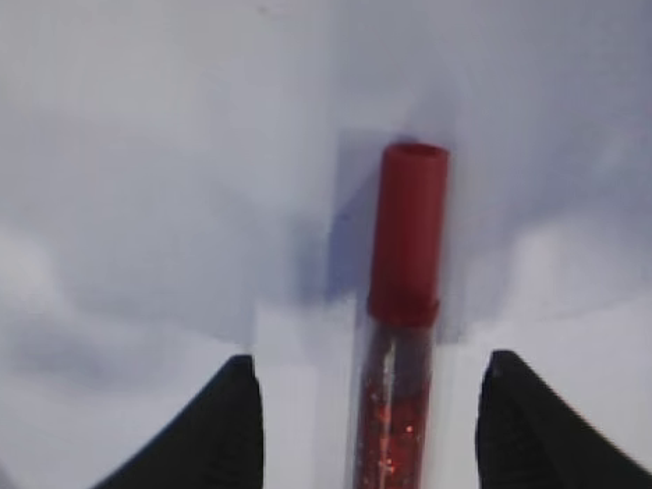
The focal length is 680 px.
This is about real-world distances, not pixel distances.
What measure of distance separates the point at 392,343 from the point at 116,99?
7.0cm

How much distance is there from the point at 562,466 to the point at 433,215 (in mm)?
55

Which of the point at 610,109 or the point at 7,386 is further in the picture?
the point at 7,386

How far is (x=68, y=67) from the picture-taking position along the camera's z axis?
0.424 ft

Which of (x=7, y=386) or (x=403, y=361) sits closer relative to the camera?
(x=403, y=361)

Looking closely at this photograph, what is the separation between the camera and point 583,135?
12.4cm

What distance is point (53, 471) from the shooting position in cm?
16.4

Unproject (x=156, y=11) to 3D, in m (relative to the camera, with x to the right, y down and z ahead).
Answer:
(-0.030, -0.042, 0.124)

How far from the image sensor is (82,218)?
0.140 metres

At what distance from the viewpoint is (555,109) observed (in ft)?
0.404

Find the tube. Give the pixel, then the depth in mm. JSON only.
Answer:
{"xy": [392, 463], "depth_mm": 141}

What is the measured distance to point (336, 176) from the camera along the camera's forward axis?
0.432 ft

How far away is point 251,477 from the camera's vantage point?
11.1 cm

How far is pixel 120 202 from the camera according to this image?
0.138m

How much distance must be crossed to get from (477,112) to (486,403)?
2.07 inches

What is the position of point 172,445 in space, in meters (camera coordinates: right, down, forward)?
(-0.019, 0.025, 0.089)

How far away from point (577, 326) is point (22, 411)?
0.400 feet
